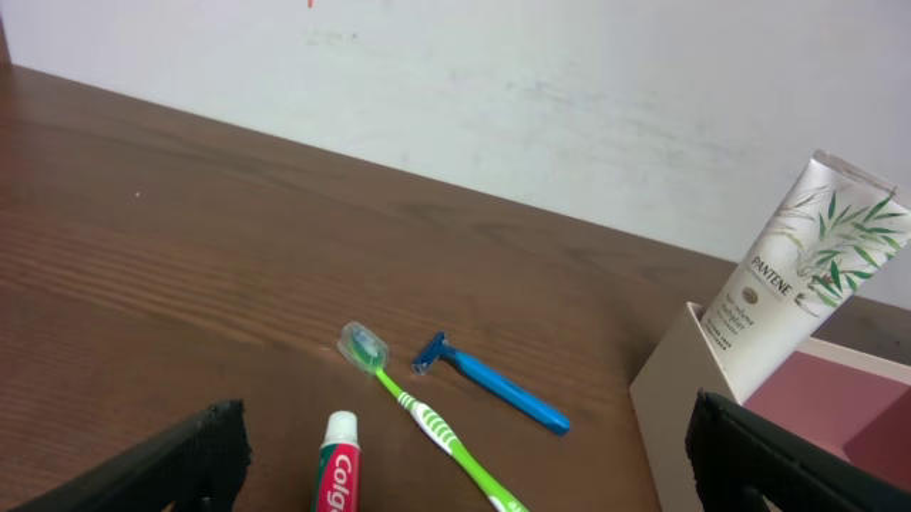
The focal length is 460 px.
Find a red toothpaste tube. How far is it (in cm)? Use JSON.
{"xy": [339, 450], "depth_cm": 23.9}
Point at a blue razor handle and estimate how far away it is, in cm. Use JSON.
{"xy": [476, 370], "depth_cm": 32.6}
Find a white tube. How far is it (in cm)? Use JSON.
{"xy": [836, 229], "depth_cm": 23.8}
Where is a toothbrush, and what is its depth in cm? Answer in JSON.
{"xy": [362, 347], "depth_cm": 31.5}
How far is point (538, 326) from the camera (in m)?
0.412
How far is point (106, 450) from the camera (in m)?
0.229
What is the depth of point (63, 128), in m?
0.475
